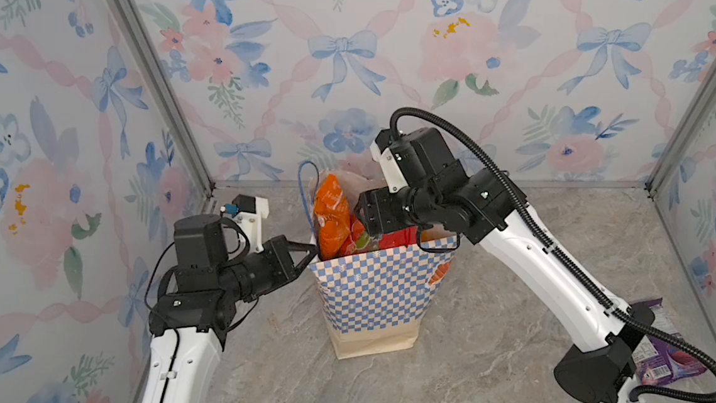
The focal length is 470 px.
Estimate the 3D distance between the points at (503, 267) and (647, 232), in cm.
37.5
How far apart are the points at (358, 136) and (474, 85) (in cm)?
30.6
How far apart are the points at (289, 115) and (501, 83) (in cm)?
49.6
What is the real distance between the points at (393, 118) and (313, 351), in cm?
53.1
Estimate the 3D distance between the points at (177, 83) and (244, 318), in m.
0.642
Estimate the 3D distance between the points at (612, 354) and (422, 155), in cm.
30.9
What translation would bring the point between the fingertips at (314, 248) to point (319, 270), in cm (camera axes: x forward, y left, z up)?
-1.8, -1.1, -3.5
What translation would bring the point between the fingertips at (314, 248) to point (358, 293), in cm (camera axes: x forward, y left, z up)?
2.3, -6.9, -7.6
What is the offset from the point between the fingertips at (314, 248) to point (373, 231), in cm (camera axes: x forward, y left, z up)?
-6.6, -10.0, 2.6
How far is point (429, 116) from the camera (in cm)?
55.4
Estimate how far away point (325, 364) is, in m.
0.923
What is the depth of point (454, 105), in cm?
109.5
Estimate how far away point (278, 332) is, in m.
0.965
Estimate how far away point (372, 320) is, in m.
0.841
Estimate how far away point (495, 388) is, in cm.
89.5
